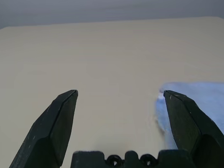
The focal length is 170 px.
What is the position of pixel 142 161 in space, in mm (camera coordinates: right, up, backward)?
(12, -30, -64)

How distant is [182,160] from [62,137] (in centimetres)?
6.0

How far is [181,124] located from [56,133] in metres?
0.070

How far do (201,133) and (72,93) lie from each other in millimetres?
77

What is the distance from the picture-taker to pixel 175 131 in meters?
0.105

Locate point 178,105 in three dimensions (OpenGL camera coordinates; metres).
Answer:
(0.041, -0.013, -0.104)

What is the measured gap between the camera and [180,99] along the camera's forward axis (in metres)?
0.103

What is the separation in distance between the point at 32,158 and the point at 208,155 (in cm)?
7.7

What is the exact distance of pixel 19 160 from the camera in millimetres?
63

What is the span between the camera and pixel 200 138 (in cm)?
7.8

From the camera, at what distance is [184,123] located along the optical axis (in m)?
0.094

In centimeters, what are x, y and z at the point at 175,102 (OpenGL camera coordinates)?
(4.1, -1.2, -10.8)

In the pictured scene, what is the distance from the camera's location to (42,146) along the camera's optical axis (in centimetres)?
7.3

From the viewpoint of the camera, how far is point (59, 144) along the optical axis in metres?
0.086

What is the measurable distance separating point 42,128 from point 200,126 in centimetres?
7.6

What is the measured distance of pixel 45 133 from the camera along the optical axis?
7.5 centimetres

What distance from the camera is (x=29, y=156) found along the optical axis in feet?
0.211
